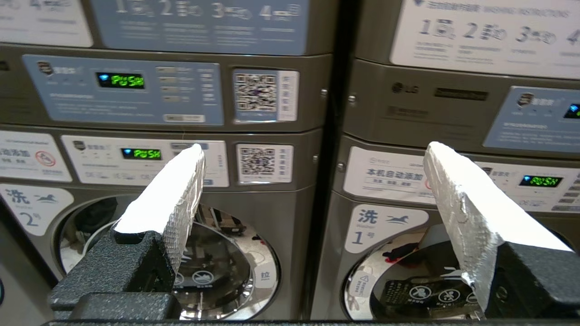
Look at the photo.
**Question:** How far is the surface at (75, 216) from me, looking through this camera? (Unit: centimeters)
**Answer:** 62.2 centimetres

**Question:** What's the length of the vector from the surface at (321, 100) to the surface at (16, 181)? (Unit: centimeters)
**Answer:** 59.5 centimetres

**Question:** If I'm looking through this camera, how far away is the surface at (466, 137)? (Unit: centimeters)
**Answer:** 47.3 centimetres

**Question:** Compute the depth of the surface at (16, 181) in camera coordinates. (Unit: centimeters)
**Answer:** 56.0 centimetres

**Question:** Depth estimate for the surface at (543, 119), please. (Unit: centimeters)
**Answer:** 44.6 centimetres

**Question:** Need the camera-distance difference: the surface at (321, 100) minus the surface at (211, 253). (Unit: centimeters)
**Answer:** -20.5 centimetres

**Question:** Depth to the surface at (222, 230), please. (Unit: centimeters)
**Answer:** 65.3 centimetres

